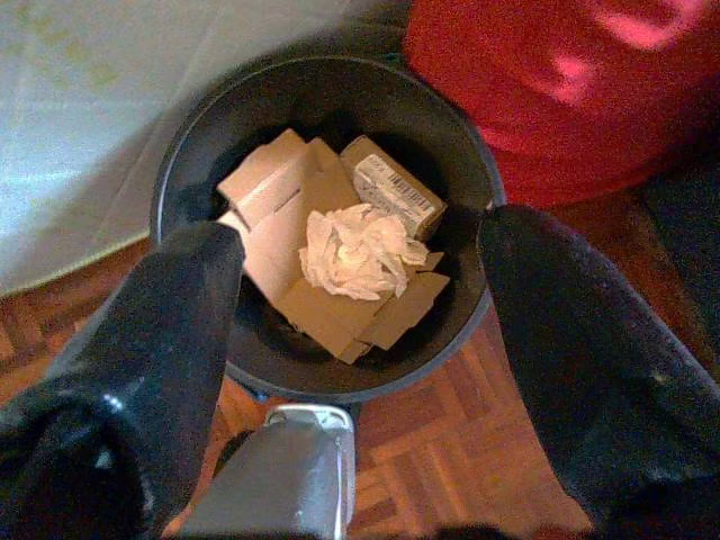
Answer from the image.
estimated depth of the parquet floor located at (439,461)	25.2 inches
range to the small carton located at (394,195)	19.7 inches
camera-to-black round trash bin located at (204,147) distance	16.6 inches
point (639,237) vs point (570,360) farther	point (639,237)
point (304,167) camera range	19.6 inches
estimated depth of the red cover located at (563,91)	12.8 inches
camera range to the crumpled white tissue located at (358,251)	20.3 inches
